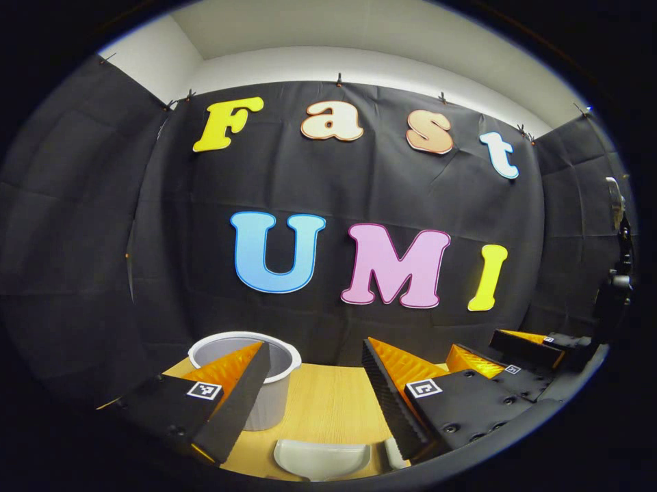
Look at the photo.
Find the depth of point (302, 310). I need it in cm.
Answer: Its depth is about 59 cm.
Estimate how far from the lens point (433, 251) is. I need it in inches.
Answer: About 22 in.
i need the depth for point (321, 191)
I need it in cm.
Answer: 56 cm from the camera.
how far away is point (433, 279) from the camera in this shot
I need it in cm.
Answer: 57 cm or so.
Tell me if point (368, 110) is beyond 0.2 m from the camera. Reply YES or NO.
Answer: YES
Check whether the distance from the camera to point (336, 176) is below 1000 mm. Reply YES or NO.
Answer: YES
